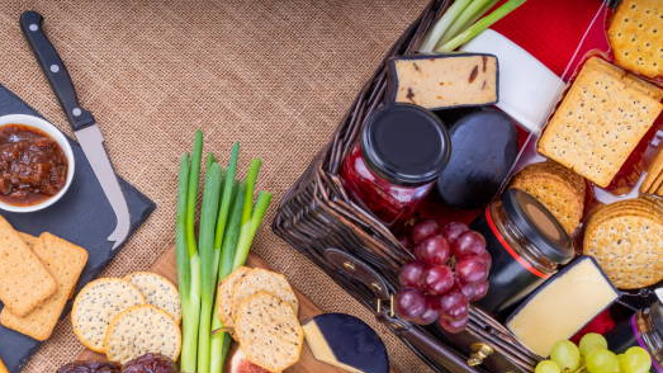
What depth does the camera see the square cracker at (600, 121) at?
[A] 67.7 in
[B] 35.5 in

B

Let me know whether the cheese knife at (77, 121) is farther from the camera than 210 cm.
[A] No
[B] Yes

A

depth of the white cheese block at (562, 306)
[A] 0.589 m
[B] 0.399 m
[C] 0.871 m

C

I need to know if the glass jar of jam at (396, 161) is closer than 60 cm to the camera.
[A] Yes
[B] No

B

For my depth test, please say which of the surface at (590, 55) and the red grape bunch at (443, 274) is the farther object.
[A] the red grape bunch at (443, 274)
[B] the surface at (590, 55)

B

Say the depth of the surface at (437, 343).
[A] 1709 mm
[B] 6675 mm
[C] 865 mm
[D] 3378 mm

C

